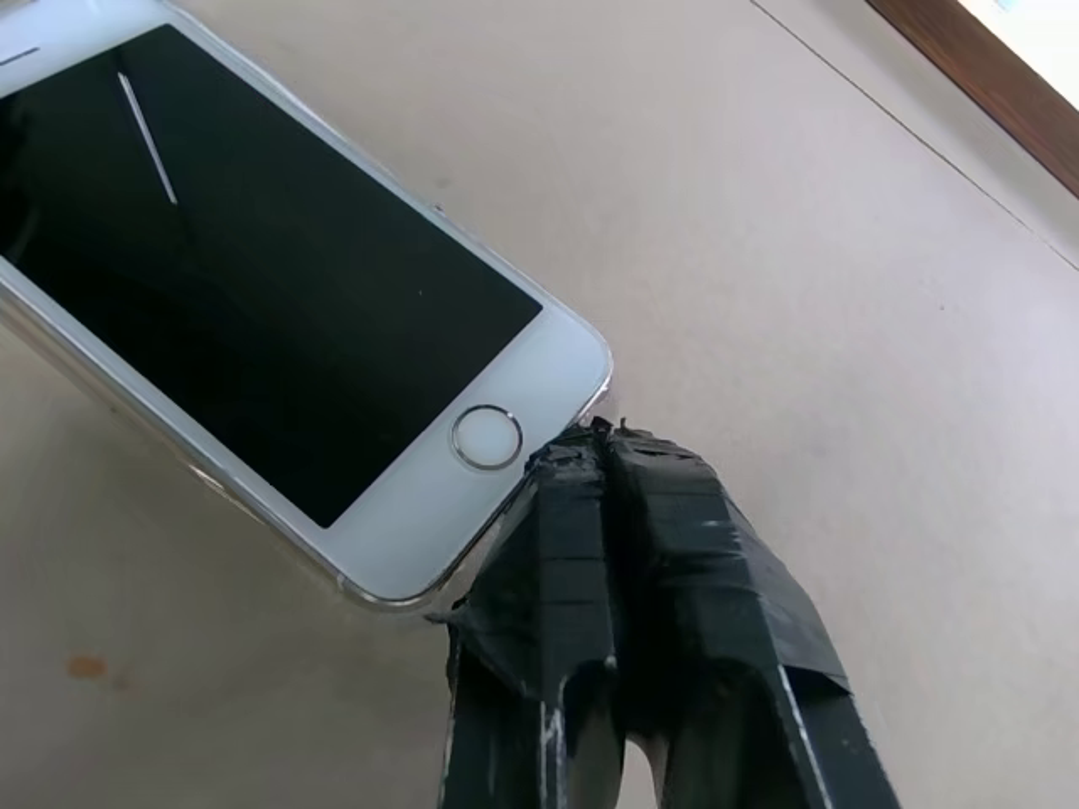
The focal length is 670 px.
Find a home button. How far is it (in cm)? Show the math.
Location: (486, 433)
Endpoints: (452, 438), (521, 438)
Apparent size = 521 - 452 = 69 px
Real size ≈ 1.1 cm
Depth = focal length · real size / apparent size = 670 · 1.1 / 69 = 10.7 cm
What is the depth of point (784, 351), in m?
0.132
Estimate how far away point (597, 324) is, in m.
0.121
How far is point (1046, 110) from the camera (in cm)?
17.6
